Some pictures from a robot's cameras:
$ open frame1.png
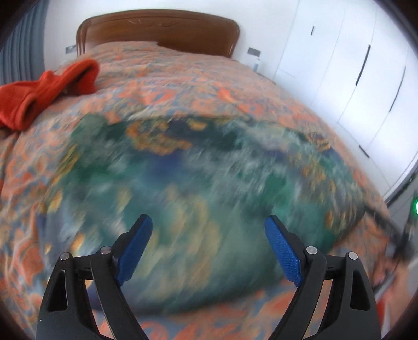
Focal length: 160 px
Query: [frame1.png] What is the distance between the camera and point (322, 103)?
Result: 120.3 centimeters
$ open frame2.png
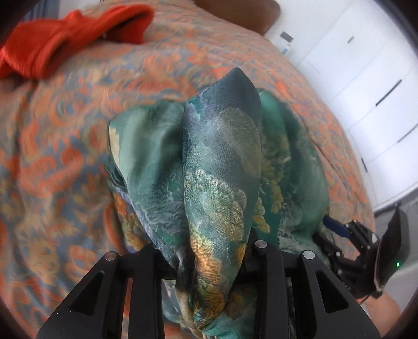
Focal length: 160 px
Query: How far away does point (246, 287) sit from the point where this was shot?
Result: 7.2 centimeters
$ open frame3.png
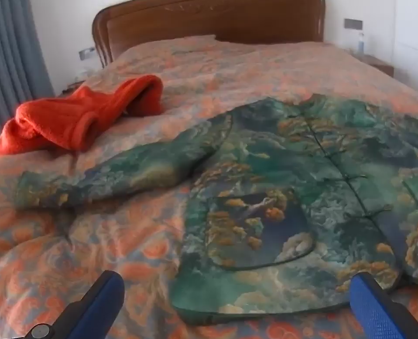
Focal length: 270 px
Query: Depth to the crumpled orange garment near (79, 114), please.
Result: 70.8 centimeters
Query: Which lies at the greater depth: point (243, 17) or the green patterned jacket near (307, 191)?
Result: Point (243, 17)
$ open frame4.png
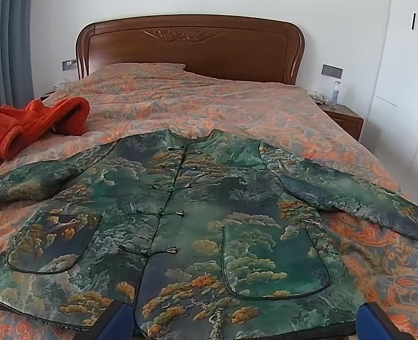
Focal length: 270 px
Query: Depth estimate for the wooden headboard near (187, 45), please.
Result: 194.0 centimeters
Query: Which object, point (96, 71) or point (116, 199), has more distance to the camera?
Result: Point (96, 71)
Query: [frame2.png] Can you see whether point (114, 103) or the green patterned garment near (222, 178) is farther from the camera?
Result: Point (114, 103)
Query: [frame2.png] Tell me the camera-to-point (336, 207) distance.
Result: 29.5 centimeters
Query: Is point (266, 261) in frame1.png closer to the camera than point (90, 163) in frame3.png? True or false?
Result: True
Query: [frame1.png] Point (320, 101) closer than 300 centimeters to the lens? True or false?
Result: True
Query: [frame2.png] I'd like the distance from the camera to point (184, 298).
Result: 6.7 centimeters
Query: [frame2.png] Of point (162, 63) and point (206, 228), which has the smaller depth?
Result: Point (206, 228)
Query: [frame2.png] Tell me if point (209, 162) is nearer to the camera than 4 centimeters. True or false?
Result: False
